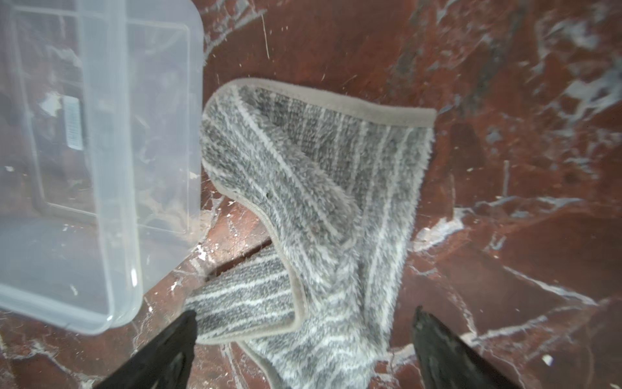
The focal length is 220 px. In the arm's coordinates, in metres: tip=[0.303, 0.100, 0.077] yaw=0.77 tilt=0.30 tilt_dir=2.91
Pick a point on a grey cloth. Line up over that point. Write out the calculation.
Grey cloth: at (320, 158)
Going straight down, the gripper lands at: (314, 278)
Error right in the image ≈ 0.000 m
Error up in the image ≈ 0.063 m
Image right, in the arm's axes = (cos(yaw), sin(yaw)) = (cos(0.77), sin(0.77)) = (0.718, 0.696)
Image up, in the arm's axes = (-sin(yaw), cos(yaw)) = (-0.696, 0.718)
Move = error right × image right + error up × image up = 0.000 × (0.718, 0.696) + 0.063 × (-0.696, 0.718) = (-0.044, 0.045) m
Target = tip + move = (0.303, 0.100) + (-0.044, 0.045) = (0.259, 0.145) m
Distance to move = √((-0.044)² + 0.045²) = 0.063 m
Already lined up (within 0.02 m)? 0.063 ≥ 0.02, so no
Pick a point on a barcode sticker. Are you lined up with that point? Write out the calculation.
Barcode sticker: at (70, 101)
Going straight down, the gripper lands at: (314, 278)
Error right in the image ≈ -0.188 m
Error up in the image ≈ 0.098 m
Image right, in the arm's axes = (cos(yaw), sin(yaw)) = (cos(0.77), sin(0.77)) = (0.718, 0.696)
Image up, in the arm's axes = (-sin(yaw), cos(yaw)) = (-0.696, 0.718)
Move = error right × image right + error up × image up = -0.188 × (0.718, 0.696) + 0.098 × (-0.696, 0.718) = (-0.203, -0.060) m
Target = tip + move = (0.303, 0.100) + (-0.203, -0.060) = (0.100, 0.040) m
Distance to move = √((-0.203)² + (-0.060)²) = 0.212 m
Lined up (within 0.02 m)? 0.212 ≥ 0.02, so no
